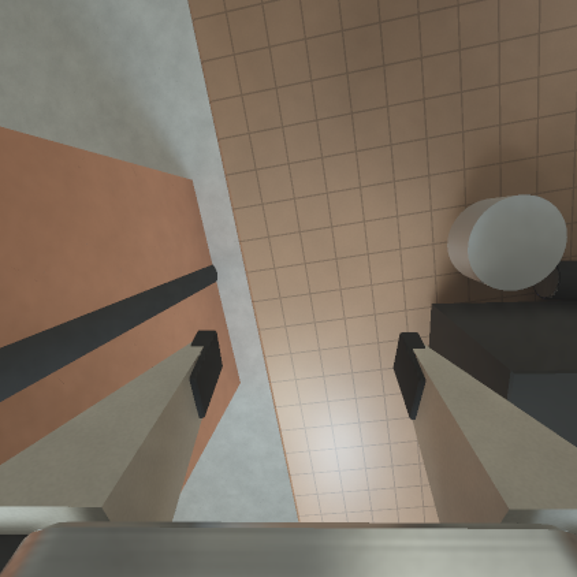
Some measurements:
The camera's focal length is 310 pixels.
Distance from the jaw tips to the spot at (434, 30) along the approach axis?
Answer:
10.3 centimetres
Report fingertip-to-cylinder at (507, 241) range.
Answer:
10.9 centimetres
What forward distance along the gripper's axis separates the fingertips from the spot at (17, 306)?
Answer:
21.2 centimetres
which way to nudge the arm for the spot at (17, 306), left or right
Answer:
left
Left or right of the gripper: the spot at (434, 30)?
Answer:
right
